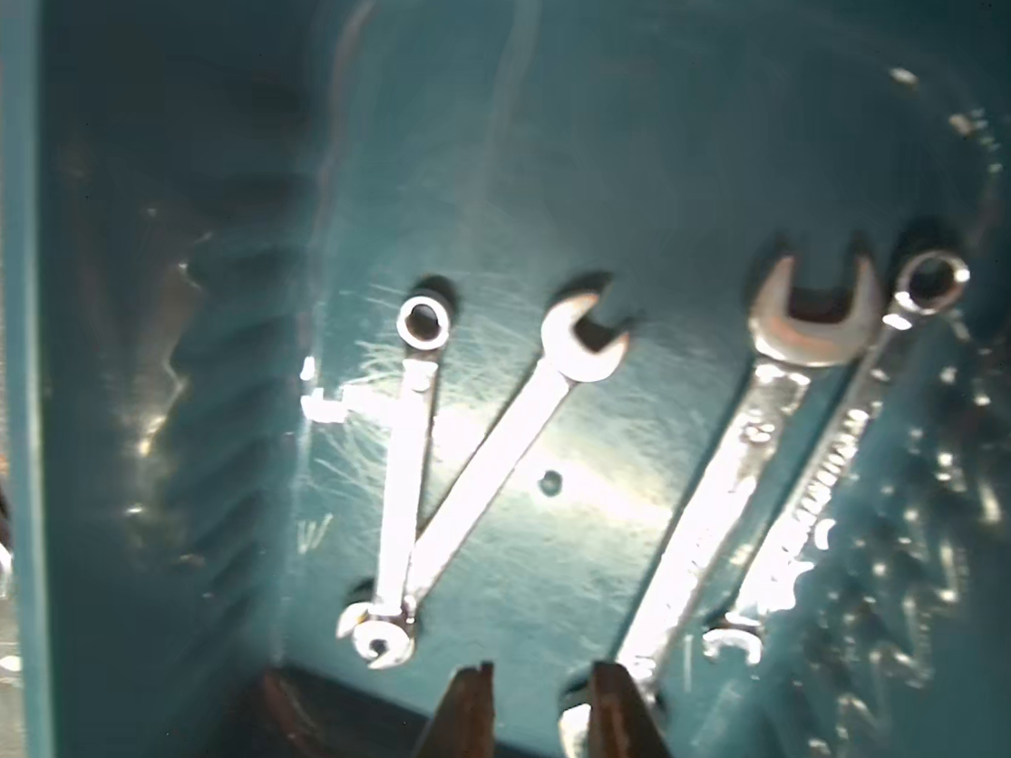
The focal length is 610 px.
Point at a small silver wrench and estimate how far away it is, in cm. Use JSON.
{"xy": [932, 281], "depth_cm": 12.5}
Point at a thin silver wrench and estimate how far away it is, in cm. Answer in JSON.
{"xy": [375, 621], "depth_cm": 16.9}
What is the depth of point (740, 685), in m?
0.163
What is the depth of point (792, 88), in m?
0.120
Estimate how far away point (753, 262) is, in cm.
13.2
